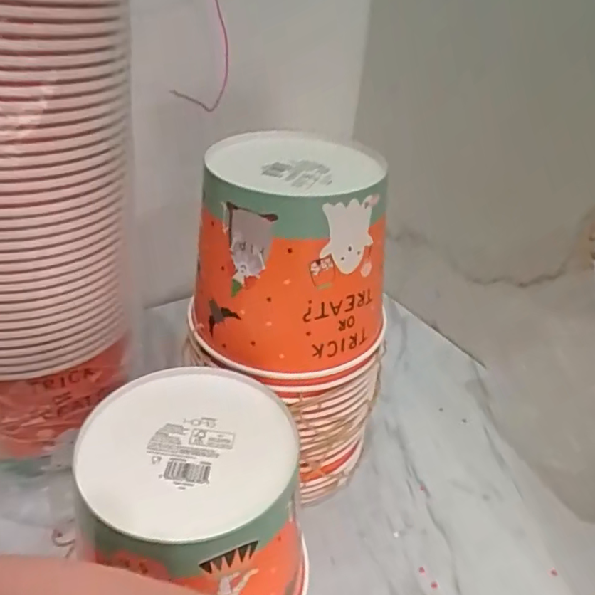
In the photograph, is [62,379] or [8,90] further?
[62,379]

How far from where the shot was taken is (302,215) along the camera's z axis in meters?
0.343

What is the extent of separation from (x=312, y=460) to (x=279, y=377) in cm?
9.7

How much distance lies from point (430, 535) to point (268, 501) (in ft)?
0.779

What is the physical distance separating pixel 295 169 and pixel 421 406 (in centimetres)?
31.8

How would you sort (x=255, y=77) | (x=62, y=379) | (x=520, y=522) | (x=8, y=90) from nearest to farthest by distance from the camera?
(x=8, y=90)
(x=62, y=379)
(x=520, y=522)
(x=255, y=77)

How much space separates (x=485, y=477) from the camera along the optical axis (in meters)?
0.528

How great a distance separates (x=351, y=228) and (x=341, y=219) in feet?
0.036

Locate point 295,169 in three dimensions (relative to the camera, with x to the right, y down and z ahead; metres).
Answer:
(-0.002, -0.092, 0.397)

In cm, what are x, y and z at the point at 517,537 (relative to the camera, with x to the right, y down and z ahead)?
(19.3, 21.0, 48.5)

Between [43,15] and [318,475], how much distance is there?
386 millimetres

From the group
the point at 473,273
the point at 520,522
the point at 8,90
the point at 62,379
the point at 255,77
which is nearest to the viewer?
the point at 8,90

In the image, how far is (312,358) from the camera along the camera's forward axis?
399 millimetres

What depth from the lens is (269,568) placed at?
1.047ft

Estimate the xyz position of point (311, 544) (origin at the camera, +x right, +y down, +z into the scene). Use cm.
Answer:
(1.1, 20.5, 45.8)

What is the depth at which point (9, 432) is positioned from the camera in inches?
16.92

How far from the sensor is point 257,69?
56.9 cm

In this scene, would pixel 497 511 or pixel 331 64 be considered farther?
pixel 331 64

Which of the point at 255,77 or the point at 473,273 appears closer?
the point at 255,77

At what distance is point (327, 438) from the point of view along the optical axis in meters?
0.453

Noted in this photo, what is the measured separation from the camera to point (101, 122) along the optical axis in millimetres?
355

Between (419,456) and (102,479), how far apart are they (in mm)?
330

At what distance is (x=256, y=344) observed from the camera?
39.6 cm
